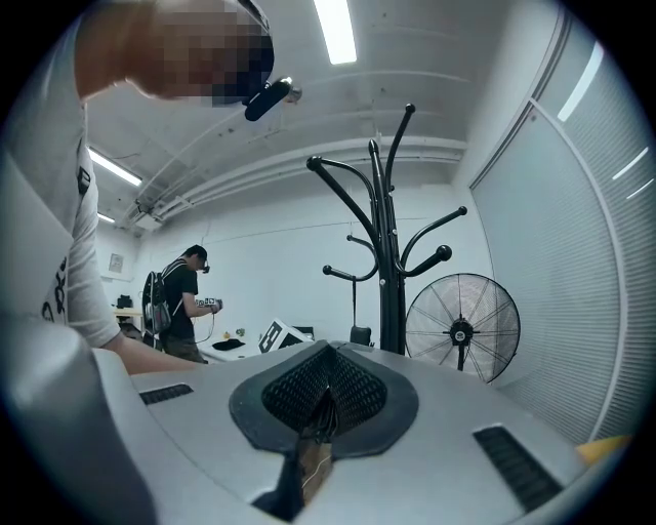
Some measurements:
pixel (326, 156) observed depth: 1.48 m.
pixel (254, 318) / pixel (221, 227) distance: 1.57 m.
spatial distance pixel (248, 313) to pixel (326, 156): 2.00 m.
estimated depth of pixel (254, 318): 1.66 m.
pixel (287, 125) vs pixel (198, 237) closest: Pixel (287, 125).
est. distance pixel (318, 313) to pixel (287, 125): 2.29 m.
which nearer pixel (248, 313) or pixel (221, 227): Pixel (248, 313).
